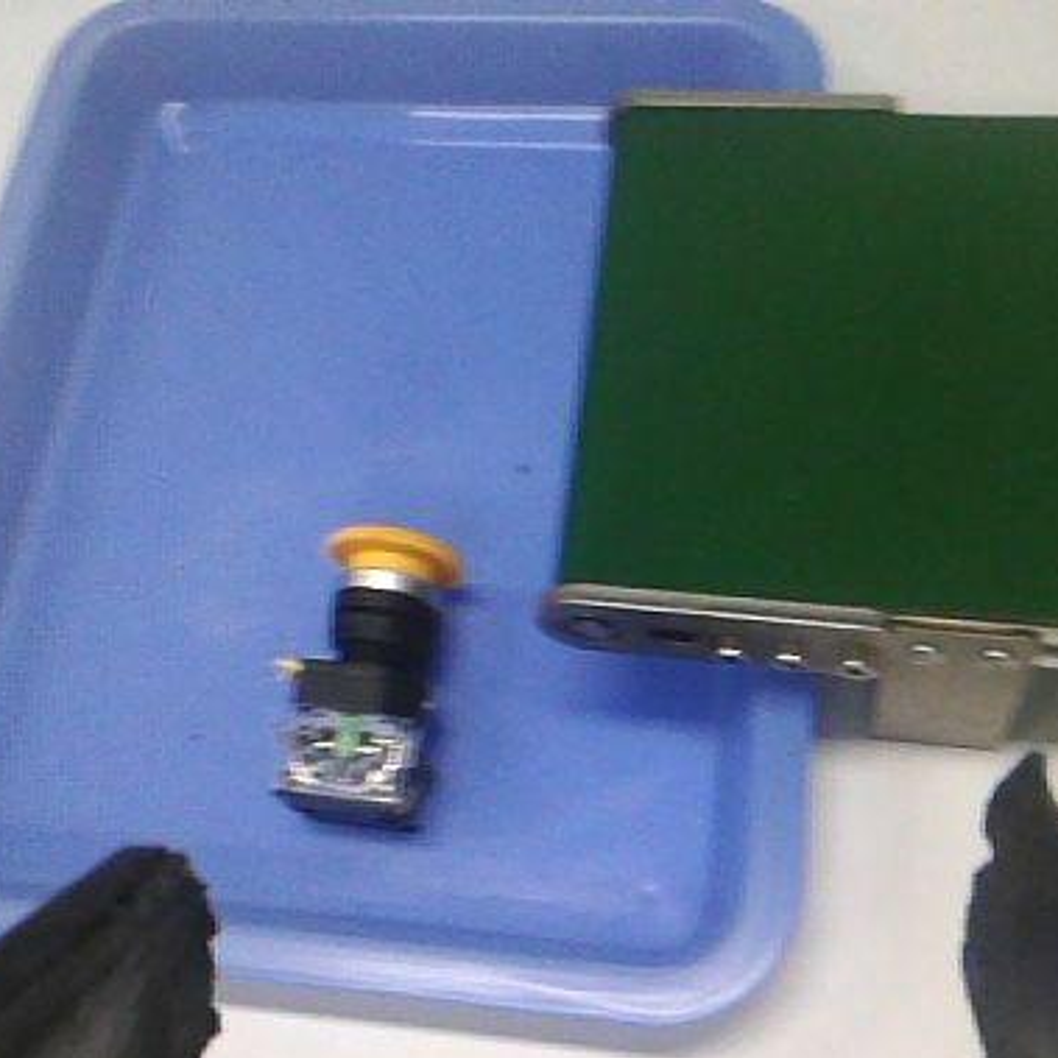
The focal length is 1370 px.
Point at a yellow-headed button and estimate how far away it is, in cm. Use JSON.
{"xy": [422, 556], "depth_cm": 36.7}
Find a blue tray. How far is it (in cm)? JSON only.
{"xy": [280, 308], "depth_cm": 44.4}
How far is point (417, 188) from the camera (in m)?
0.460
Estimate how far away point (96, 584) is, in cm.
40.8
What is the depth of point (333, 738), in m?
0.348
